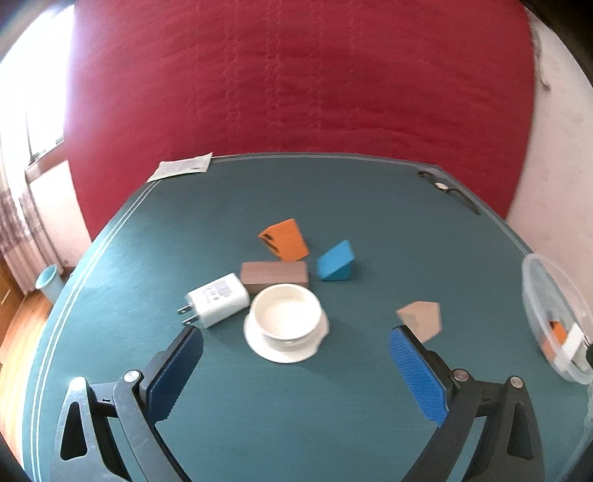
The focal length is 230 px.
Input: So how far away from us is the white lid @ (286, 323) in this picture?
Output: 16.0 cm.
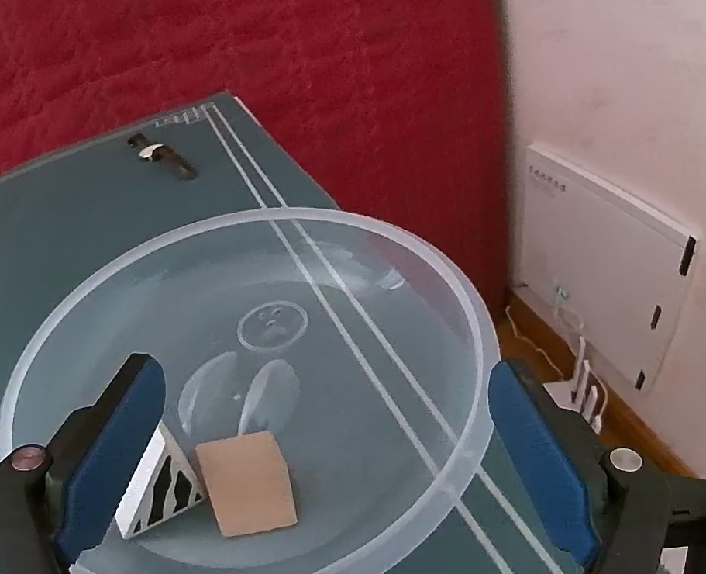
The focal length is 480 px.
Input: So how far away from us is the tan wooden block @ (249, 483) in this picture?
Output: 16.5 cm.
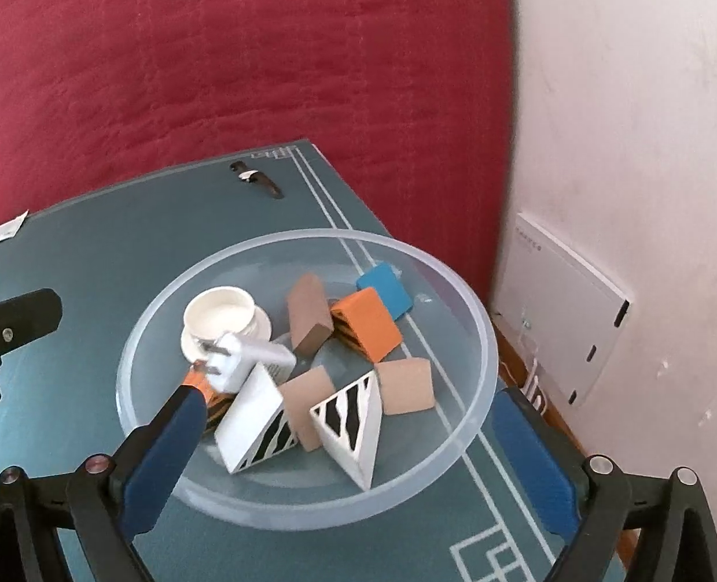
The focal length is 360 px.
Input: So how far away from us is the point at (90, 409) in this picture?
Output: 18.5 cm.
